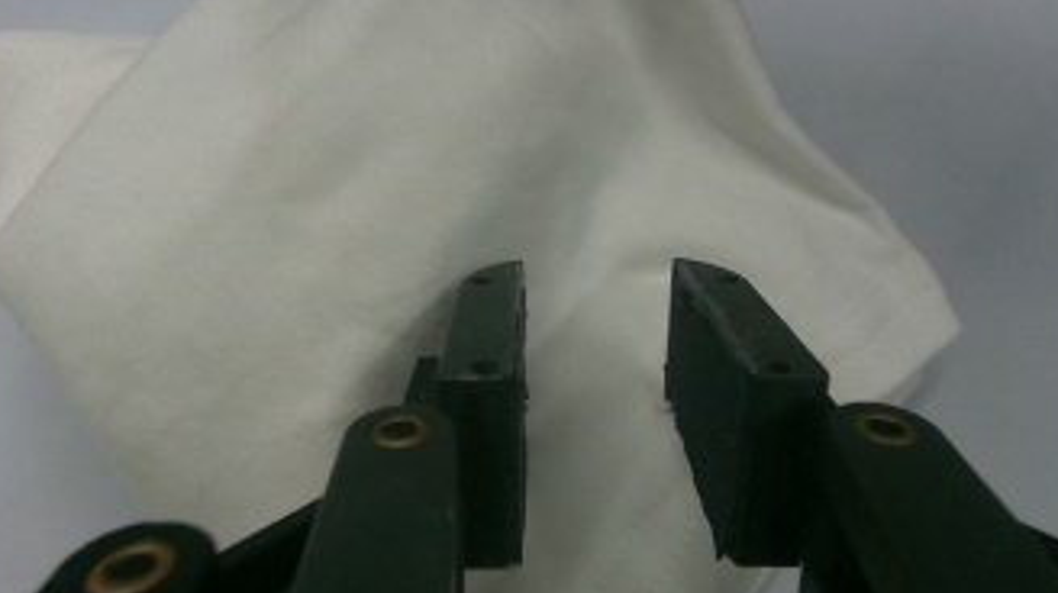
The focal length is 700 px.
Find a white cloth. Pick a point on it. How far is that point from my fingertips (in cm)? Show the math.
Where the fingertips would meet: pixel (600, 318), depth ≈ 11.4 cm
White cloth: pixel (459, 91), depth ≈ 10.9 cm
Ahead = object depth − fingertip depth = 10.9 − 11.4 = -0.5 cm
Right of the fingertips ≈ -2.2 cm
Down from the fingertips ≈ -3.5 cm
Distance = √(ahead² + right² + down²) = √((-0.5)² + (-2.2)² + (-3.5)²) = 4.2 cm
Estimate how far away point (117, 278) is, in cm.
9.4
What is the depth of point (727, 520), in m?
0.076
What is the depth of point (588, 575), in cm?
10.0
